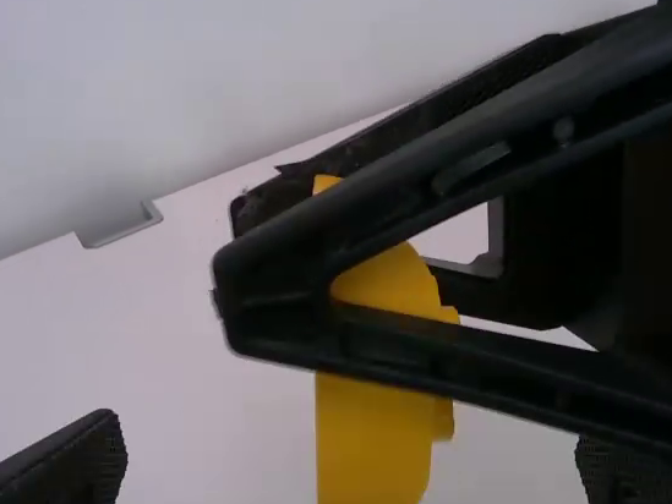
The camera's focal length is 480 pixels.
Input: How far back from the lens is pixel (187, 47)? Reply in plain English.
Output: The depth of pixel (187, 47) is 39.5 cm.
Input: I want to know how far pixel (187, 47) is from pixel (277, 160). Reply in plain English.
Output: Taking depth into account, pixel (187, 47) and pixel (277, 160) are 13.1 cm apart.
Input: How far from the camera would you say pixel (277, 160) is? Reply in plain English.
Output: From where the picture was taken, pixel (277, 160) is about 48.0 cm away.
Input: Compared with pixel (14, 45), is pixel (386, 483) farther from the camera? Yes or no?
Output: No.
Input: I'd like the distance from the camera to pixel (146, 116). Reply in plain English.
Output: In this image, the depth of pixel (146, 116) is roughly 40.7 cm.
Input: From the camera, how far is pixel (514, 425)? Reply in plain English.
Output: Pixel (514, 425) sits 28.4 cm from the camera.
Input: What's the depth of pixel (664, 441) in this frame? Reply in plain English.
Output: Pixel (664, 441) is at a depth of 6.4 cm.
